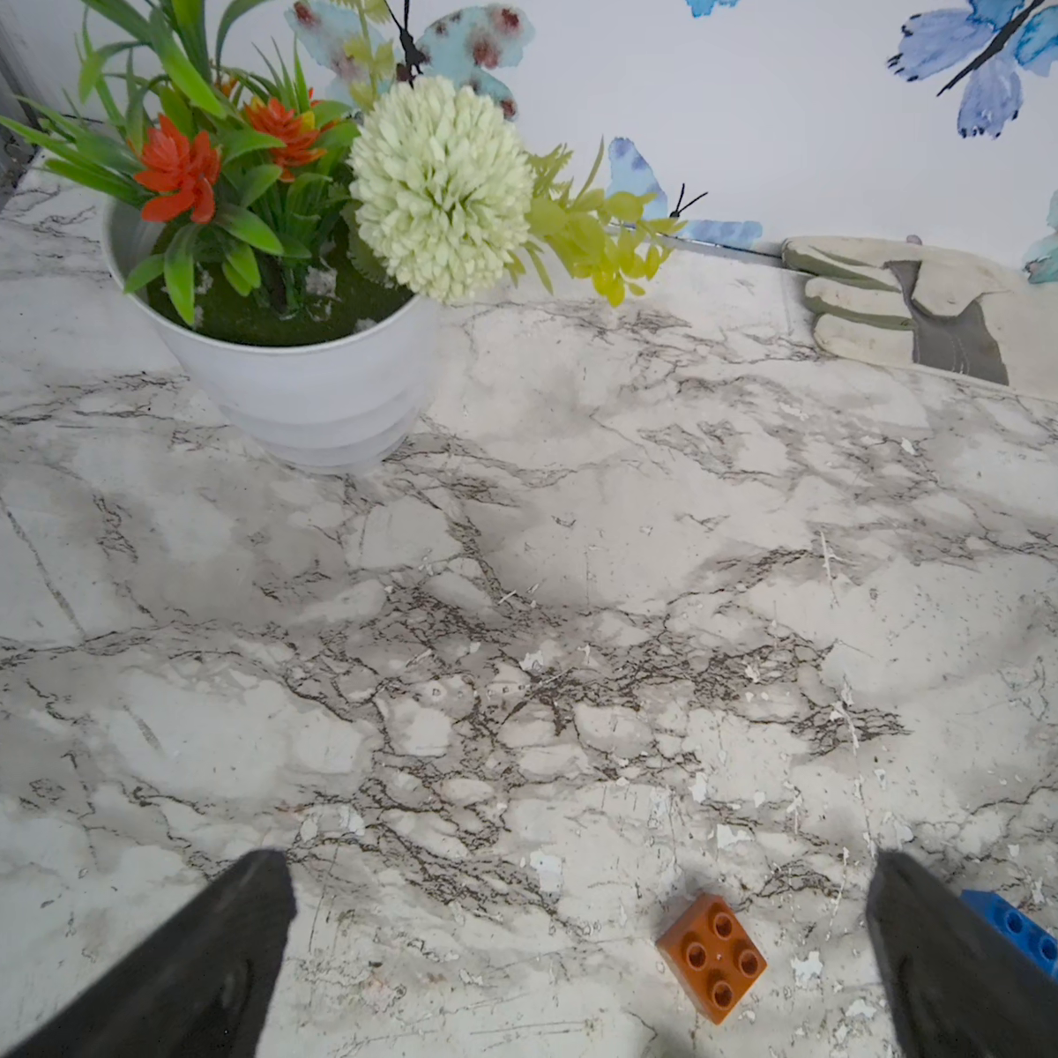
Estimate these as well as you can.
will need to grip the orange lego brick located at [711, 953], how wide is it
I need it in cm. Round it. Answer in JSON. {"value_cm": 3}
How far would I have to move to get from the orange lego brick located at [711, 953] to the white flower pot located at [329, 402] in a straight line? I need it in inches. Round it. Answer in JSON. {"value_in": 11}
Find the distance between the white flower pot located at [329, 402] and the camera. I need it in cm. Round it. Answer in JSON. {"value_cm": 25}
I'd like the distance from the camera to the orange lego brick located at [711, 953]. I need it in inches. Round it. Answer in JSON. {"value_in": 10}
